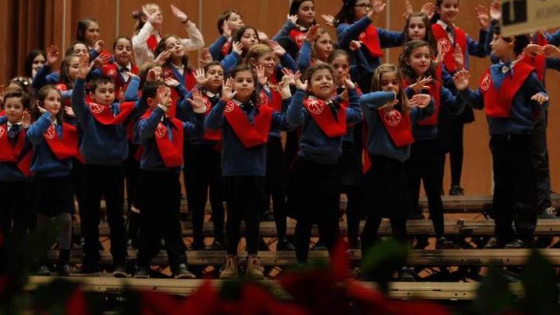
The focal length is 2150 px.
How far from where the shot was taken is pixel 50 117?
12785 mm

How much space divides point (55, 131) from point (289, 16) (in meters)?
2.74

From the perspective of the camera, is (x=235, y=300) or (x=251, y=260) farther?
(x=251, y=260)

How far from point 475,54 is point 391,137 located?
360 cm

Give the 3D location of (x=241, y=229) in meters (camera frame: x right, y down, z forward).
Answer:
(-0.27, 0.49, 14.82)

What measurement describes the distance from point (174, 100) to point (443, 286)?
4584 millimetres

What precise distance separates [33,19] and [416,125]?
8.90 metres

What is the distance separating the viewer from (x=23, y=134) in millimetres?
13519

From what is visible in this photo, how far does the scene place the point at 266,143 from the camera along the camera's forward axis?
12.4 meters

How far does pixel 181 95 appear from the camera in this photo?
540 inches

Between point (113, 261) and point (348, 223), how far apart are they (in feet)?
4.47

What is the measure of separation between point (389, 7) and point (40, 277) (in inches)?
665

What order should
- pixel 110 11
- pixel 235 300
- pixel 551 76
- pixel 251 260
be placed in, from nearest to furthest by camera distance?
pixel 235 300 → pixel 251 260 → pixel 551 76 → pixel 110 11

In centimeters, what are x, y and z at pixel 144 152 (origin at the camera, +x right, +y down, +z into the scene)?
(-76, -3, 1218)

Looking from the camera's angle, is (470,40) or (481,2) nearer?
(470,40)

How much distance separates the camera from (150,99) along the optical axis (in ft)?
40.6

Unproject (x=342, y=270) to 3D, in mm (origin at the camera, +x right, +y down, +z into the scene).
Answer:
(56, 102, 1939)

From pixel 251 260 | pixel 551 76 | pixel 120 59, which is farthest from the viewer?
pixel 551 76

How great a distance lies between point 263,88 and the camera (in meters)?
13.0

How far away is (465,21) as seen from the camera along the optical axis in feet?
60.5

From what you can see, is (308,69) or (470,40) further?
(470,40)

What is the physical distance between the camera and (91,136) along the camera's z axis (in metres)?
12.4

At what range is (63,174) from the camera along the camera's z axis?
41.9ft
